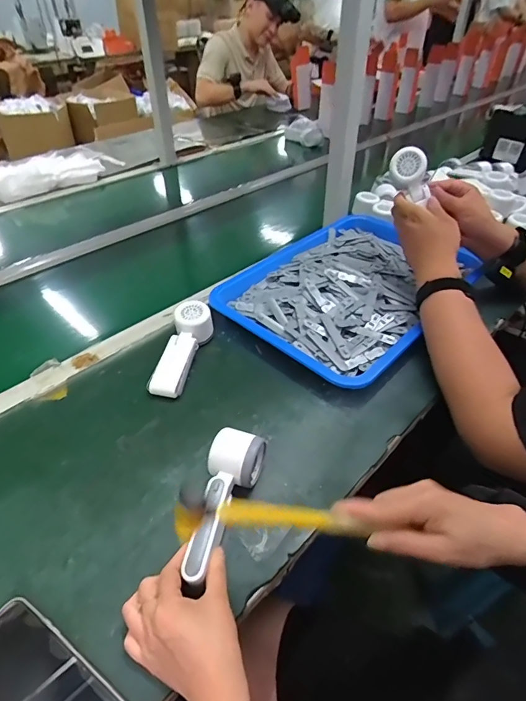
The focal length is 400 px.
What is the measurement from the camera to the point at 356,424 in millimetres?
540

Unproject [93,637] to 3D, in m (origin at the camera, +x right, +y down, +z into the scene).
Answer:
(-0.154, 0.262, 0.364)

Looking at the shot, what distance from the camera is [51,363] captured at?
62.2cm

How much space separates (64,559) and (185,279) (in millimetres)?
1511

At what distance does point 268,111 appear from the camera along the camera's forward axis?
6.366 ft

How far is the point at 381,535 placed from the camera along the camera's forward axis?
340mm

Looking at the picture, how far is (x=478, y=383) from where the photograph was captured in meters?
0.514

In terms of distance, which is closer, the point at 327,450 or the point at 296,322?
the point at 327,450

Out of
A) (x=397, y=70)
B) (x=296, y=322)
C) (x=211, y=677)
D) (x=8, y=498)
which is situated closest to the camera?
(x=211, y=677)

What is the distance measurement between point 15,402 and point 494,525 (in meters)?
0.596

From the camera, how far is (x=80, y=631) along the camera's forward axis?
1.200ft

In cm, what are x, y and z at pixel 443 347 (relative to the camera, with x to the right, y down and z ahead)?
(25.1, -0.5, 55.4)

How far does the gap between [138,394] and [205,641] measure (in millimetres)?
333

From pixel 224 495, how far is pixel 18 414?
32.9 centimetres

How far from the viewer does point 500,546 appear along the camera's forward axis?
1.037 feet

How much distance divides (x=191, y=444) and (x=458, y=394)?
0.360 m

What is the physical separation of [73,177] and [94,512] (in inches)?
41.84

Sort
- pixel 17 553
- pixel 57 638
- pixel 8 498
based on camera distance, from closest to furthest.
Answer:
pixel 57 638 < pixel 17 553 < pixel 8 498

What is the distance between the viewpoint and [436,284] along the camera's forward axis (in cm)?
59.1

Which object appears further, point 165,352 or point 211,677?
point 165,352

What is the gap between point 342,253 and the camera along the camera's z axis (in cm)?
80.4

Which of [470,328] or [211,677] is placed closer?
[211,677]

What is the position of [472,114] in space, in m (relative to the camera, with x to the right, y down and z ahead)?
(1.120, -1.259, 2.130)
